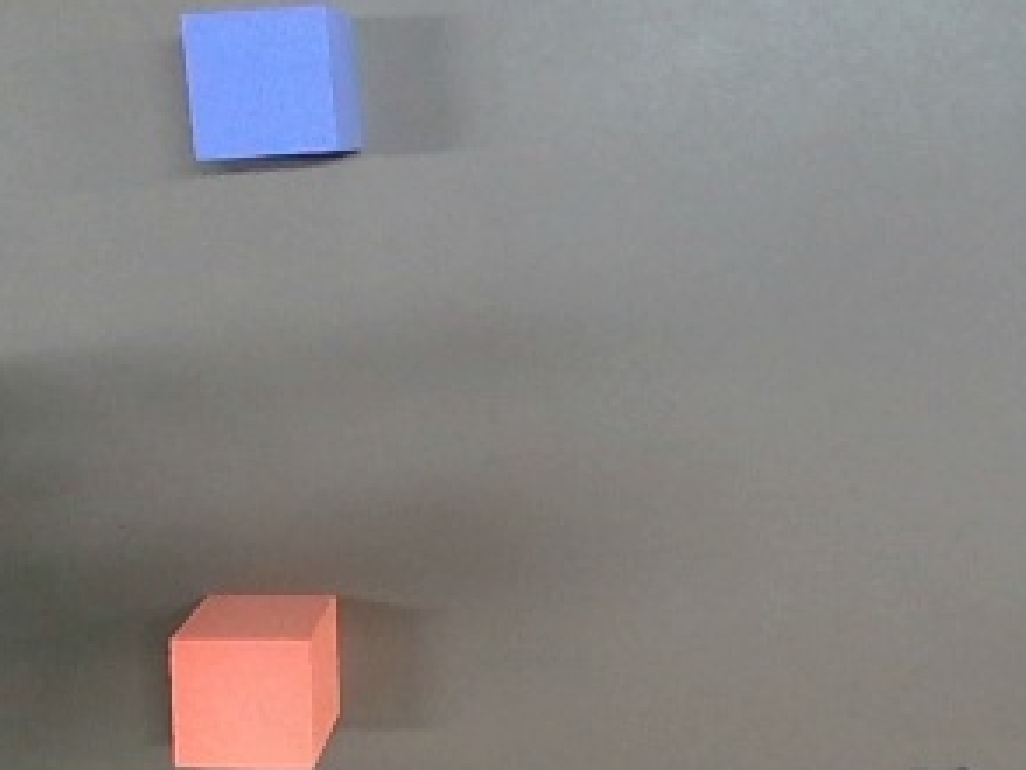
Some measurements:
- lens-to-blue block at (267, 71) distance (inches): 21.7
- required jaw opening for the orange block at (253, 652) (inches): 2.8
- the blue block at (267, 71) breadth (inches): 2.6
